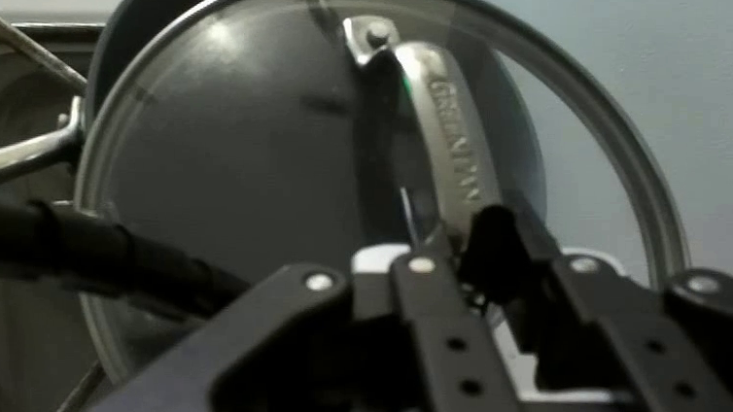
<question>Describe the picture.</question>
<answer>A black gripper reaches for the metal handle of a clear glass lid resting on a dark pan, with a pale surface to the right.</answer>
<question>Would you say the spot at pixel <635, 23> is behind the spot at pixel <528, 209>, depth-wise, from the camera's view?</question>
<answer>Yes</answer>
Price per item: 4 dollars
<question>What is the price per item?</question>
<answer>The price is 4 dollars per item.</answer>
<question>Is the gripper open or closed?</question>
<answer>The gripper looks mostly closed, with its fingers around the end of the handle.</answer>
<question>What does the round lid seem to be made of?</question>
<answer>It seems to be made of clear glass with a metal rim.</answer>
